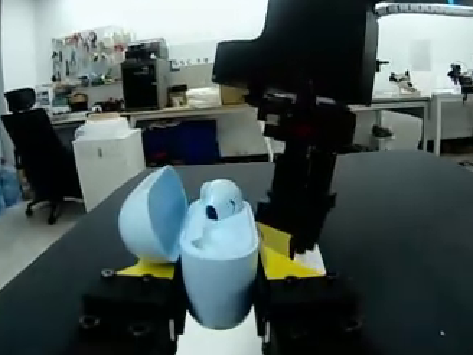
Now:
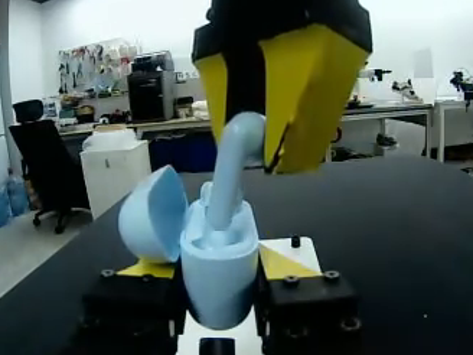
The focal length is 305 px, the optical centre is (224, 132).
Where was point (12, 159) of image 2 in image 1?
[4, 149]
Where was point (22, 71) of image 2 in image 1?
[14, 59]
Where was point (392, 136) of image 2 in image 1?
[389, 127]
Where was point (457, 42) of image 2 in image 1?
[456, 35]
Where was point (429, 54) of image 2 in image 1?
[427, 46]
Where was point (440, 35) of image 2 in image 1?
[438, 27]
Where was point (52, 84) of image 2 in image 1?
[45, 72]
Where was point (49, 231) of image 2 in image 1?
[42, 222]
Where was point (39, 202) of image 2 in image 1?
[32, 192]
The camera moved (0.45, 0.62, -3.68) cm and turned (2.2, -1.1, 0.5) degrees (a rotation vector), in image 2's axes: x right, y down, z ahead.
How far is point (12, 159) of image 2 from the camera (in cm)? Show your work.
Same point in image 1: (4, 149)
Lens distortion: too large to triangulate
Estimated depth: about 283.4 cm
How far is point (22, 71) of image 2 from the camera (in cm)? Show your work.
Same point in image 1: (14, 59)
Lens distortion: too large to triangulate
Estimated depth: about 300.1 cm
